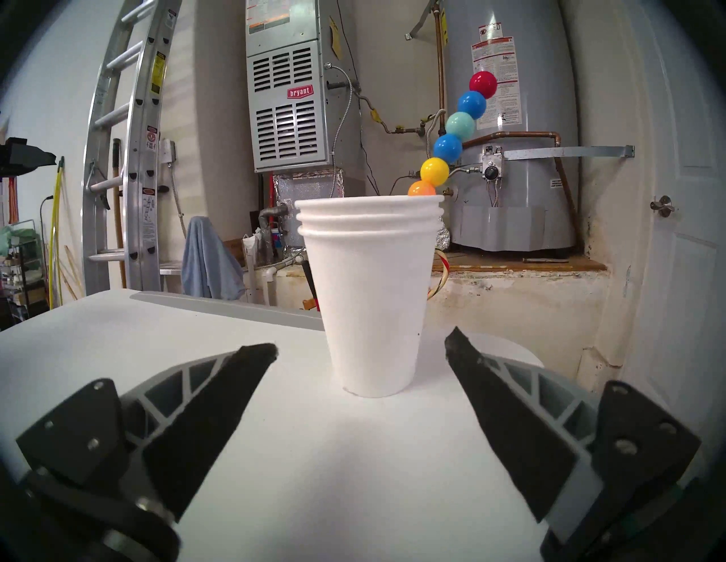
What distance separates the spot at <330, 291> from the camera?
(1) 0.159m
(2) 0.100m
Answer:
1
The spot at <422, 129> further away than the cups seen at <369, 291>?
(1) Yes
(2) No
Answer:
1
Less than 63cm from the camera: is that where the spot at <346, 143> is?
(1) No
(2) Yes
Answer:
1
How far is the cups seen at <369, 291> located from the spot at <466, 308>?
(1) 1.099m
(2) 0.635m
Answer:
1
